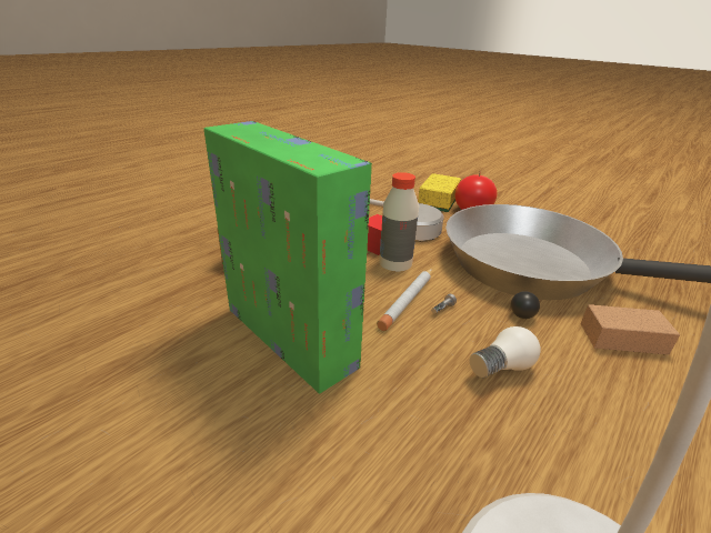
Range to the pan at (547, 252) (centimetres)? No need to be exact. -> about 66 cm
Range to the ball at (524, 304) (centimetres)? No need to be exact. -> about 50 cm
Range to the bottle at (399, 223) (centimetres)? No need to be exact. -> about 57 cm
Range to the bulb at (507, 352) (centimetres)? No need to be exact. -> about 42 cm
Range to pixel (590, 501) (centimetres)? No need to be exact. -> about 33 cm
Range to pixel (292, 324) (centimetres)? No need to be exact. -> about 40 cm
